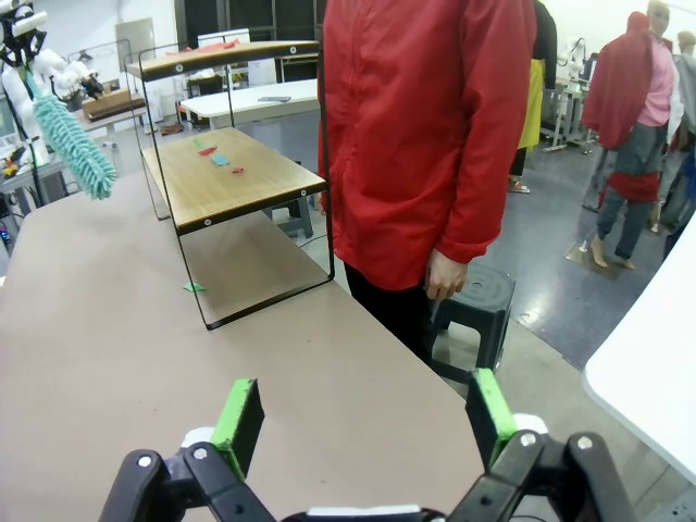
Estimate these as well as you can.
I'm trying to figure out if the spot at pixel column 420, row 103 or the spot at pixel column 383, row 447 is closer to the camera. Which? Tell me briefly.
Should be the spot at pixel column 383, row 447.

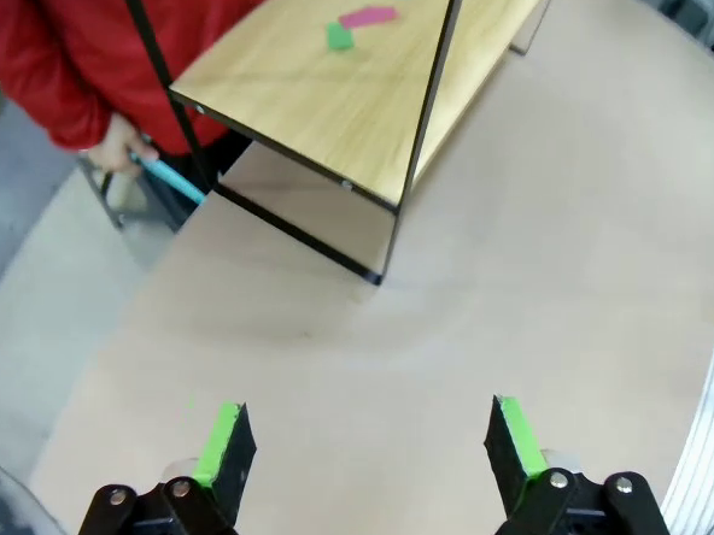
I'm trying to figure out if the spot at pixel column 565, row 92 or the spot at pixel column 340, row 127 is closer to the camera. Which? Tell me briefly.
Should be the spot at pixel column 340, row 127.

